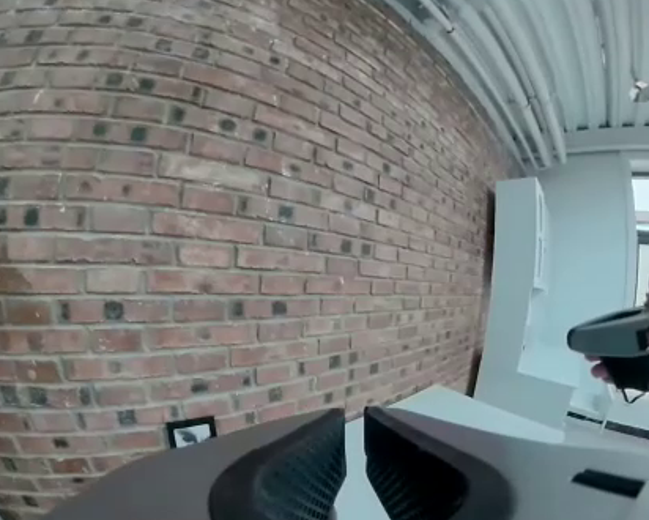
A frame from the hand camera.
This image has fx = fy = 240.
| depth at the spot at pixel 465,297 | 117 cm |
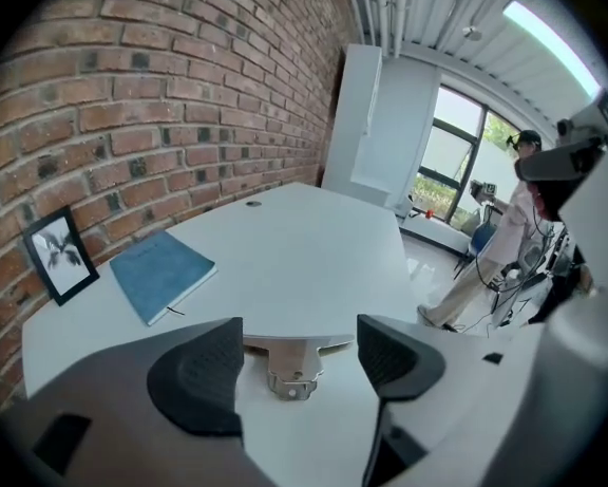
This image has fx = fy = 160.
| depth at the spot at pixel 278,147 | 70 cm |
